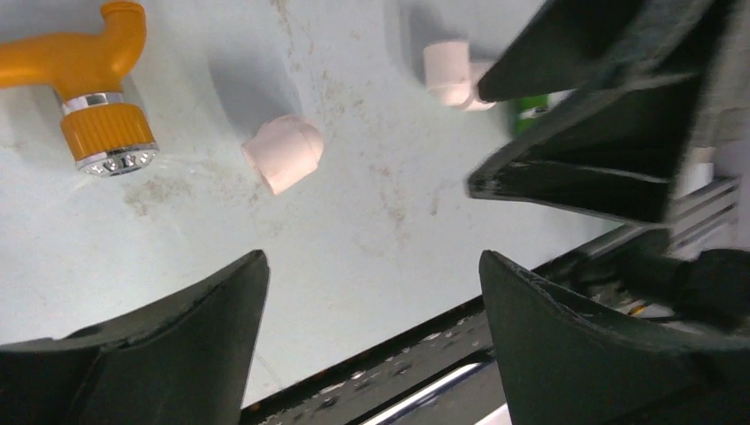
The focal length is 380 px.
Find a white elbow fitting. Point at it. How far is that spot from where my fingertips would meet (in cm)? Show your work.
Where the fingertips would meet: at (371, 258), depth ≈ 14.9 cm
White elbow fitting: at (454, 74), depth ≈ 27.6 cm
Ahead = object depth - fingertip depth = 27.6 - 14.9 = 12.7 cm
Right of the fingertips ≈ 5.8 cm
Down from the fingertips ≈ -11.9 cm
Total distance = sqrt(ahead^2 + right^2 + down^2) = sqrt(12.7^2 + 5.8^2 + (-11.9)^2) = 18.3 cm
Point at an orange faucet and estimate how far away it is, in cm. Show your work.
Position in the image: (76, 62)
Edges: (70, 33), (84, 170)
Span in the image = sqrt((84 - 70)^2 + (170 - 33)^2) = 138 px
Physical span ≈ 6.9 cm
Depth = focal length * physical span / span in the image = 380 * 6.9 / 138 = 19.0 cm
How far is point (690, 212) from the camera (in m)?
0.550
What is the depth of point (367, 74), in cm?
28.2
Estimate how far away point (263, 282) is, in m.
0.142
